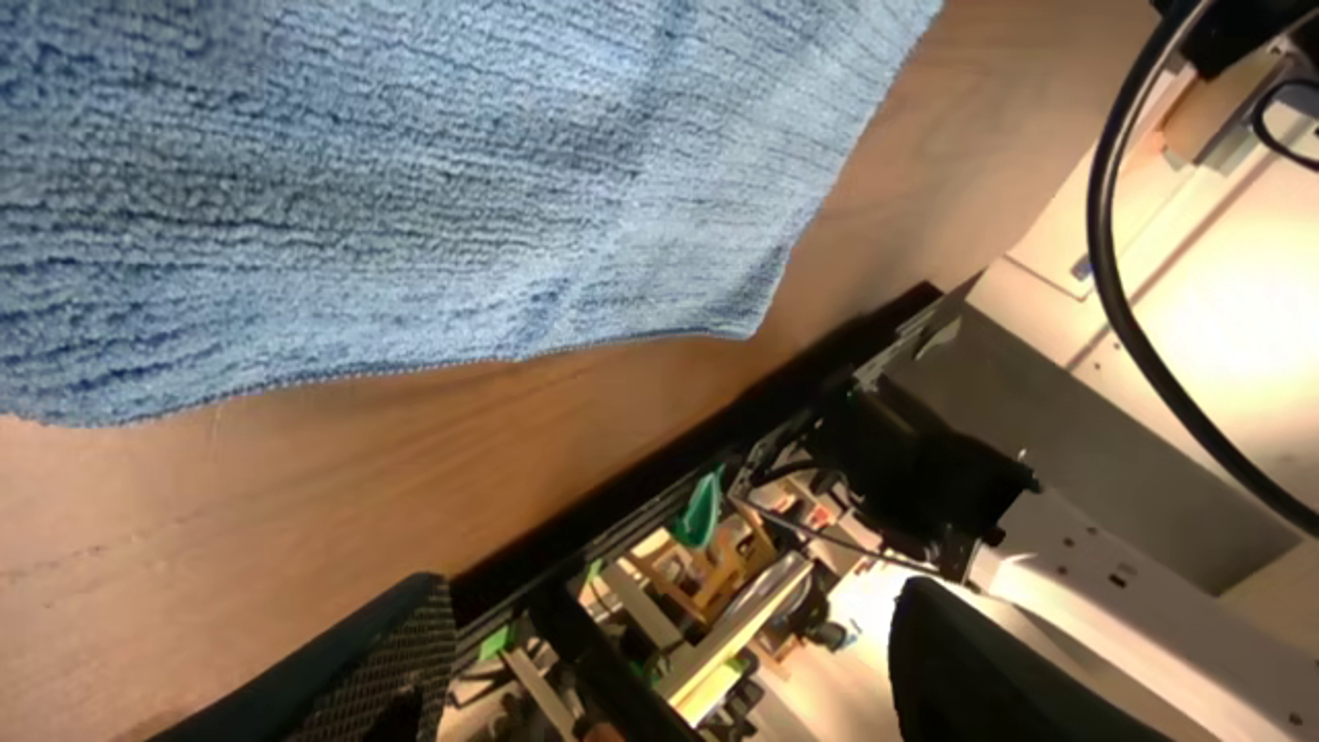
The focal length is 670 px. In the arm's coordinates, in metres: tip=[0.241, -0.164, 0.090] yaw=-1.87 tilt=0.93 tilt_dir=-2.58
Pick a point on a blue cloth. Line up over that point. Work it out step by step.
Blue cloth: at (336, 186)
Spot straight below the gripper: (307, 237)
Gap right in the image ≈ 0.011 m
Gap up in the image ≈ 0.005 m
Image right, in the arm's axes = (cos(yaw), sin(yaw)) = (cos(-1.87), sin(-1.87)) = (-0.295, -0.956)
Image up, in the arm's axes = (-sin(yaw), cos(yaw)) = (0.956, -0.295)
Move = gap right × image right + gap up × image up = 0.011 × (-0.295, -0.956) + 0.005 × (0.956, -0.295) = (0.002, -0.012) m
New position = tip + move = (0.241, -0.164) + (0.002, -0.012) = (0.243, -0.176) m
Distance to move = √(0.002² + (-0.012)²) = 0.012 m
Lined up to begin with (within 0.02 m)? 0.012 < 0.02, so yes
